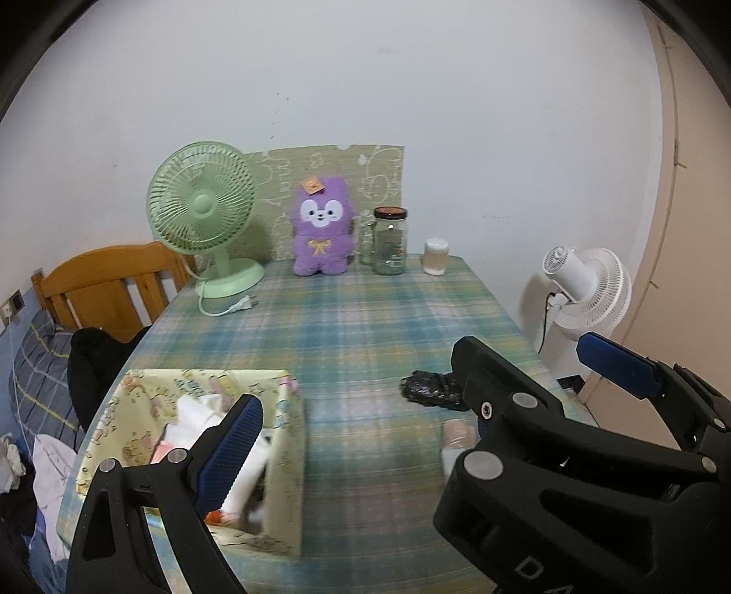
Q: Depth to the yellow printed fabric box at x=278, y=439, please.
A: 18 cm
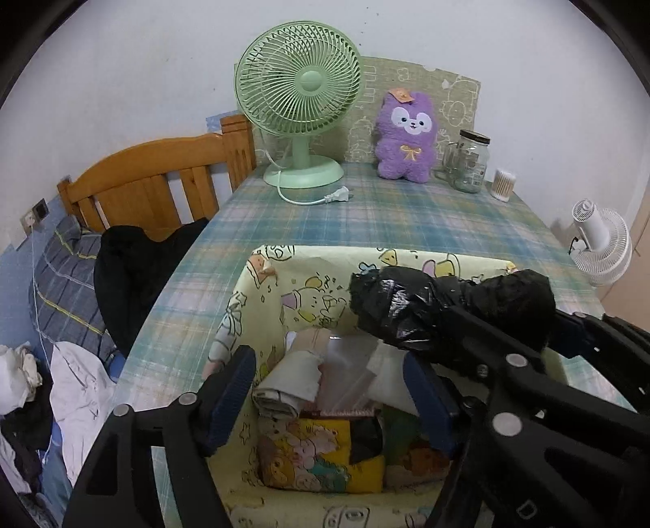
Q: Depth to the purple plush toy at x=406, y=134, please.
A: 43 cm
